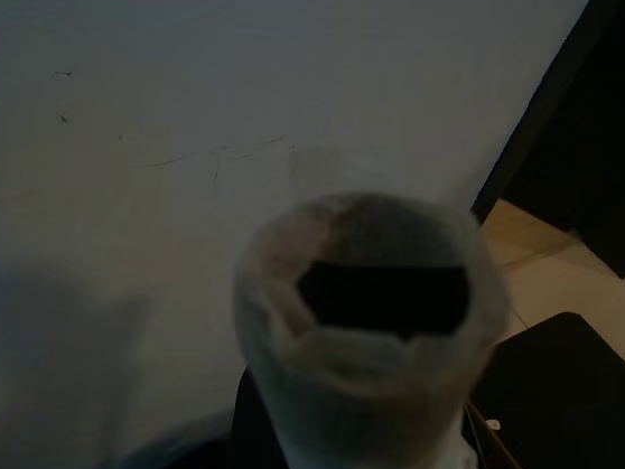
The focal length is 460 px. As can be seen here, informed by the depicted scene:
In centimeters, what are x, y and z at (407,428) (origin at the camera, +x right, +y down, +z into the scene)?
(1.4, 2.9, 6.7)

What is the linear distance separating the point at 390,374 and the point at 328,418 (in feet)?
0.04

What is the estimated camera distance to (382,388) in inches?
2.63

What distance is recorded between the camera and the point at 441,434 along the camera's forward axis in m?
0.07

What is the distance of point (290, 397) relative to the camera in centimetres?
7.0

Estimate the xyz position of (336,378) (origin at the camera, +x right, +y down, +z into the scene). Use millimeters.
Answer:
(4, 22, 68)

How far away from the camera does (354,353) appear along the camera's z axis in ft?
0.23

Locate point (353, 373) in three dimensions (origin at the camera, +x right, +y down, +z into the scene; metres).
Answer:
(0.006, 0.021, 0.069)

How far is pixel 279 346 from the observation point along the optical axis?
2.80 inches

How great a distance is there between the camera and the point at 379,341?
7.1 centimetres

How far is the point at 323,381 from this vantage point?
0.07 meters

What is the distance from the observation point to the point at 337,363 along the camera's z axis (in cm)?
7.0

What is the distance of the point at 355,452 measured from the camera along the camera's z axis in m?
0.07
